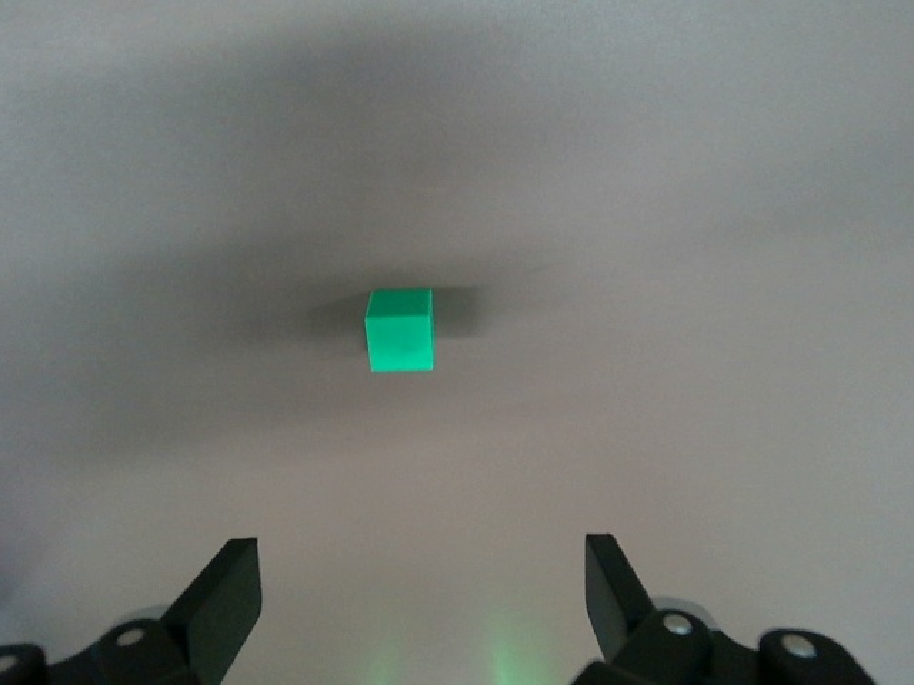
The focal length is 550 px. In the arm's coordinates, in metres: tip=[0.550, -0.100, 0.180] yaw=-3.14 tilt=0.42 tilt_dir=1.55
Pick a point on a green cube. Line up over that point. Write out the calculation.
Green cube: at (397, 317)
Going straight down, the gripper lands at: (441, 282)
Offset right in the picture ≈ -0.023 m
Offset up in the picture ≈ -0.005 m
Picture right, in the arm's axes = (cos(yaw), sin(yaw)) = (cos(-3.14), sin(-3.14)) = (-1.000, -0.002)
Picture up, in the arm's axes = (-sin(yaw), cos(yaw)) = (0.002, -1.000)
Move = offset right × picture right + offset up × picture up = -0.023 × (-1.000, -0.002) + (-0.005) × (0.002, -1.000) = (0.023, 0.005) m
New position = tip + move = (0.550, -0.100) + (0.023, 0.005) = (0.573, -0.095) m
Length of the move = √(0.023² + 0.005²) = 0.024 m
Lined up before the move (within 0.02 m)? 0.024 ≥ 0.02, so no
